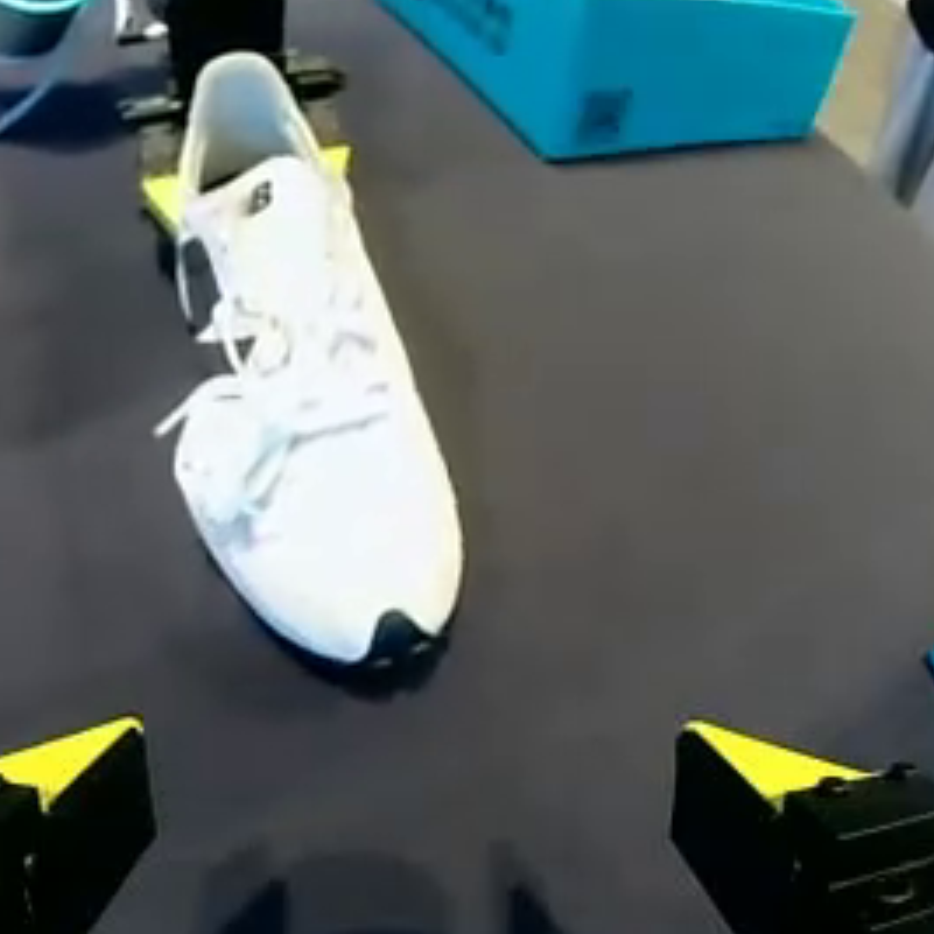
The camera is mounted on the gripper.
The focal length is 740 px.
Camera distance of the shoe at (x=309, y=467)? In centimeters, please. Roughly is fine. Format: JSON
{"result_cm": 26}
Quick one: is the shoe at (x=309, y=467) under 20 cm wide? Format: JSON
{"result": true}
